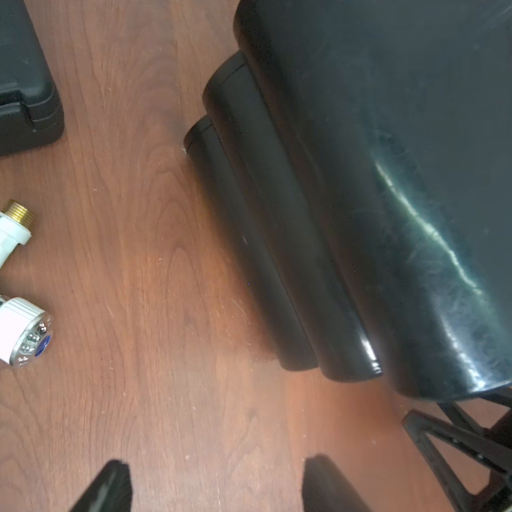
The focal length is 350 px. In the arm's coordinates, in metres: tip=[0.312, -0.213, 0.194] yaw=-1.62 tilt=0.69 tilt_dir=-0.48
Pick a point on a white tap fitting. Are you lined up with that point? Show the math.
White tap fitting: pixel (10, 322)
Going straight down, the gripper lands at: (144, 375)
Gap right in the image: about -0.087 m
Gap up in the image: about 0.039 m
Image right, in the arm's axes = (cos(yaw), sin(yaw)) = (cos(-1.62), sin(-1.62)) = (-0.049, -0.999)
Image up, in the arm's axes = (-sin(yaw), cos(yaw)) = (0.999, -0.049)
Move = gap right * image right + gap up * image up = -0.087 * (-0.049, -0.999) + 0.039 * (0.999, -0.049) = (0.043, 0.085) m
Target = tip + move = (0.312, -0.213) + (0.043, 0.085) = (0.355, -0.128) m
Distance to move = sqrt(0.043^2 + 0.085^2) = 0.095 m
Lined up (within 0.02 m)? 0.095 >= 0.02, so no
